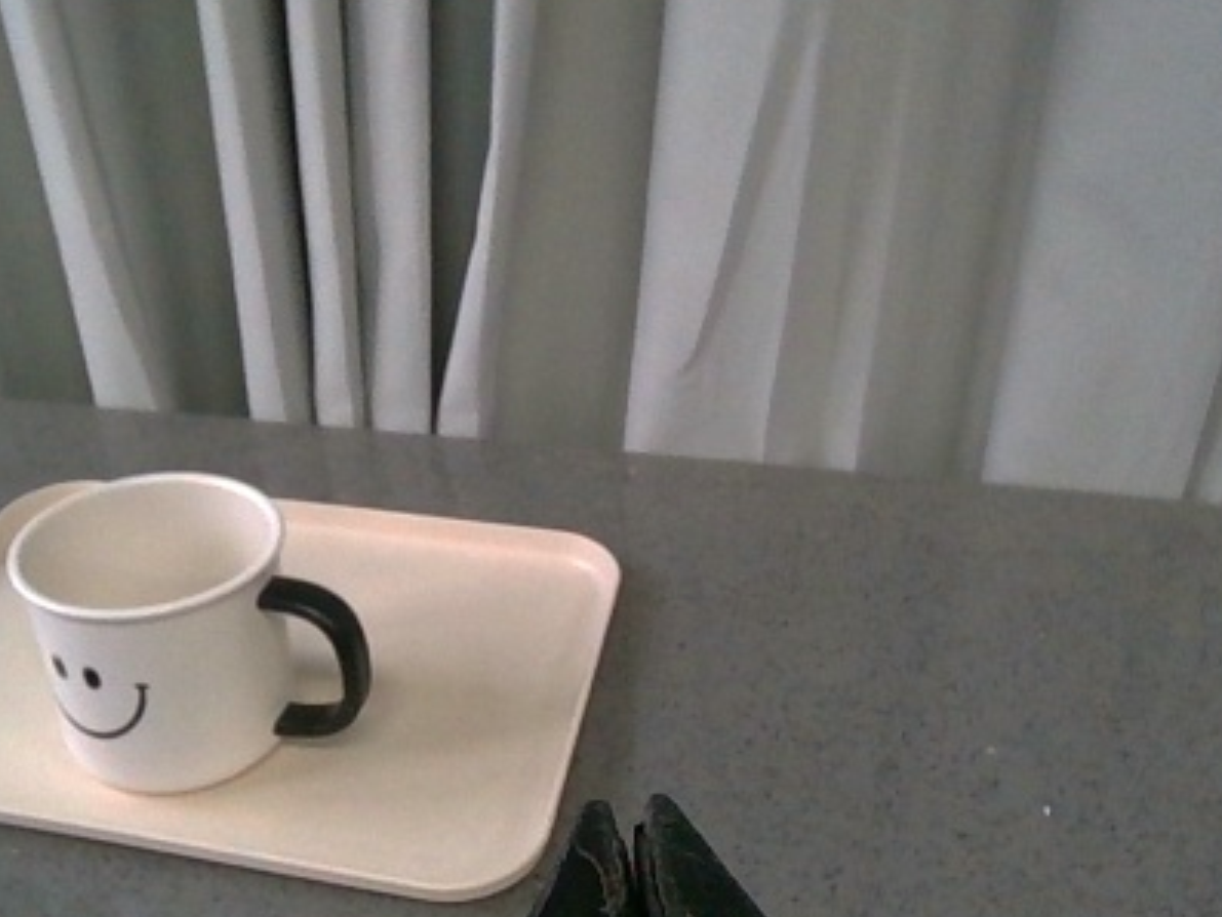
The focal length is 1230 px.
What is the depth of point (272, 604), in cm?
41.5
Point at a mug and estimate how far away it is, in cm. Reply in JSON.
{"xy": [149, 638], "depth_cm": 39.4}
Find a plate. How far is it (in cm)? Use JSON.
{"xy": [429, 804], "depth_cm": 44.1}
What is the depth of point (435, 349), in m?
0.677
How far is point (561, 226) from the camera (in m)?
0.620
